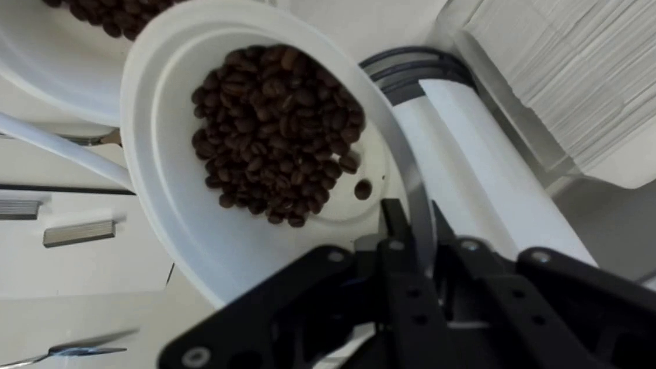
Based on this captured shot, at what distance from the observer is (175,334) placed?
69.3 cm

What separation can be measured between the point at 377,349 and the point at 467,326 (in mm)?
23

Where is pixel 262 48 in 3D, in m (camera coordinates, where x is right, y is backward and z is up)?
(-0.028, -0.186, 0.059)

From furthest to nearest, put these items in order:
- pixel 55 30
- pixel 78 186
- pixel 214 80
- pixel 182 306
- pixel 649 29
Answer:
pixel 182 306 > pixel 78 186 > pixel 55 30 > pixel 649 29 > pixel 214 80

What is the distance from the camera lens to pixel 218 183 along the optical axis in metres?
0.23

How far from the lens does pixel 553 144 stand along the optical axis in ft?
0.87

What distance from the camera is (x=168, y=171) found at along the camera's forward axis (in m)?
0.23

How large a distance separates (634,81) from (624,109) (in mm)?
15

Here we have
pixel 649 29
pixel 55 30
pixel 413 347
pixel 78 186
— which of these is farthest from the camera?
pixel 78 186

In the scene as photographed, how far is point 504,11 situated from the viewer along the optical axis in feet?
0.97

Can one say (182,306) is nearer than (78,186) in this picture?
No

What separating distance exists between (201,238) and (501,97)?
0.725 feet

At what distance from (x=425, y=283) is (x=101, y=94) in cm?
23.3

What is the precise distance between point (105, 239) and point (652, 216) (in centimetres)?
47.8

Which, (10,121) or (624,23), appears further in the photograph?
(624,23)

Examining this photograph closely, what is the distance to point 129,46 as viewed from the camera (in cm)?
27.6

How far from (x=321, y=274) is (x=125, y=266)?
0.44 m

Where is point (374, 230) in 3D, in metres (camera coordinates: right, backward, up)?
(0.024, -0.220, -0.023)

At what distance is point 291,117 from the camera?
198mm

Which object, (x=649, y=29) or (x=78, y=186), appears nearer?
(x=649, y=29)

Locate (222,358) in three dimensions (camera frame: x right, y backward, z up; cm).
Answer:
(-2.1, -8.4, -3.4)

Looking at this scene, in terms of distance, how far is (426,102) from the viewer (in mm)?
309

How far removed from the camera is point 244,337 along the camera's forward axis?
0.295 ft
